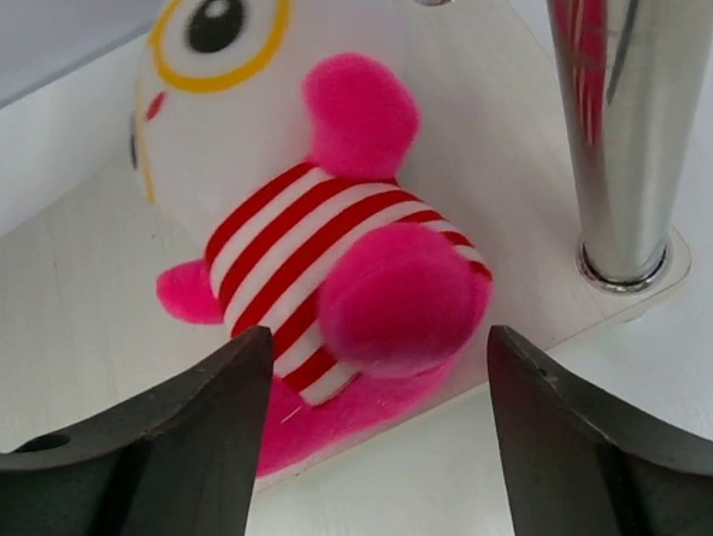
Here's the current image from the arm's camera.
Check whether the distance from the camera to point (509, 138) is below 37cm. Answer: yes
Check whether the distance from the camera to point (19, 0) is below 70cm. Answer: yes
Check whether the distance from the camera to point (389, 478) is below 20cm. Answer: no
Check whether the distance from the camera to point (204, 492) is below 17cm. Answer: yes
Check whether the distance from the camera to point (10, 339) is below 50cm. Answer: yes
